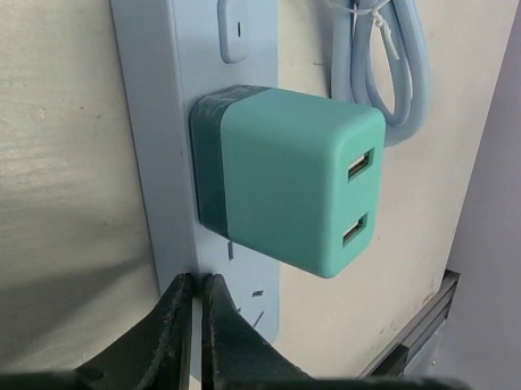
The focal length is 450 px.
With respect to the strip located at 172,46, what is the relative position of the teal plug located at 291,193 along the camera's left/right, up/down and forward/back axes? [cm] right: 2.8, down: 3.7, back: 0.6
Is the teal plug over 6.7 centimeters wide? no
